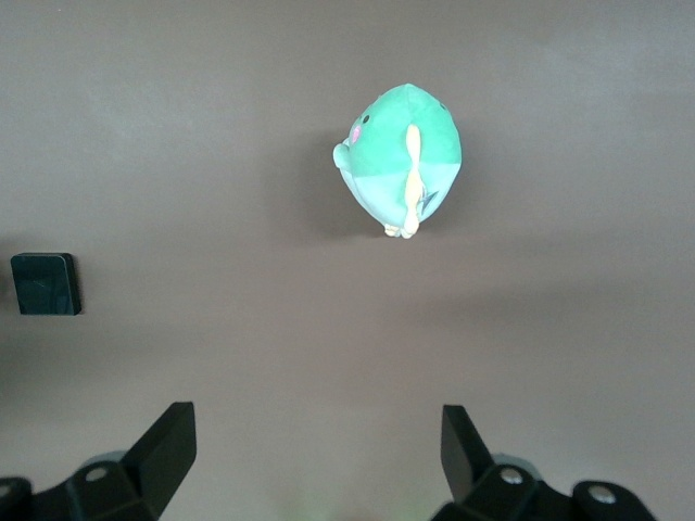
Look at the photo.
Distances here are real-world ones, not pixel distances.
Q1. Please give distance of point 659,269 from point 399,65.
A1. 17.5 in

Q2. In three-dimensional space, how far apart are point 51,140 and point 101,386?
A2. 13.5 in

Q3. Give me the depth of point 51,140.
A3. 20.5 in

